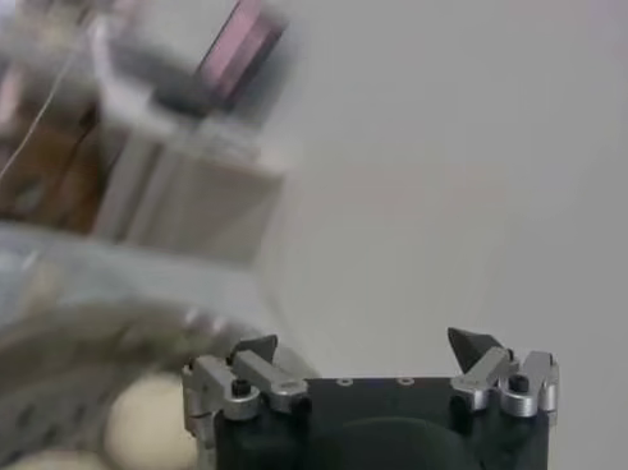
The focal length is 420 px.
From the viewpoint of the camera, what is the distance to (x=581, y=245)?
448 millimetres

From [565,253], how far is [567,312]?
0.067 m

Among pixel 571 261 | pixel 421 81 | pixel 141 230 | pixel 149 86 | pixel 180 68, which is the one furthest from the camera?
pixel 180 68

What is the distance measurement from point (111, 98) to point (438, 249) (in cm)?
59.9

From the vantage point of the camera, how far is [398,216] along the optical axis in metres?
0.659

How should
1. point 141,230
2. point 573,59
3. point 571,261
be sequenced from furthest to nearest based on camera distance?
point 141,230 > point 573,59 > point 571,261

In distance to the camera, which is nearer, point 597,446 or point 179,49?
point 597,446

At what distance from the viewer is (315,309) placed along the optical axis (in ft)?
2.487

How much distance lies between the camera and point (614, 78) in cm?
46.0

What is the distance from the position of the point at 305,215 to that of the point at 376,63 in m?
0.318

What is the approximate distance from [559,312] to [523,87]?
300mm

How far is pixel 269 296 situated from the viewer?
0.871m

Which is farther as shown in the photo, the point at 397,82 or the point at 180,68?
the point at 180,68

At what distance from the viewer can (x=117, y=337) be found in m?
0.349

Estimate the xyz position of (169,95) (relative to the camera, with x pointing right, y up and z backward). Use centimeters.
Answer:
(-27.8, 27.1, -84.2)

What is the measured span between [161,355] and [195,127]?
57.5 cm

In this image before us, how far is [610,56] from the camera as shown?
1.534ft

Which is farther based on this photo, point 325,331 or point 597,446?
point 325,331

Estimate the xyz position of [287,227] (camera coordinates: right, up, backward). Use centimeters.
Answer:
(-5.3, 1.4, -88.0)

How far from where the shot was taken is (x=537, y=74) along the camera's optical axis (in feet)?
1.754

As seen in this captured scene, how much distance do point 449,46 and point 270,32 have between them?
49.7 centimetres

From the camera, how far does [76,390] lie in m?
0.332

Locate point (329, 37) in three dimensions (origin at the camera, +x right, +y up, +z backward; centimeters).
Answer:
(3.5, 43.1, -92.6)
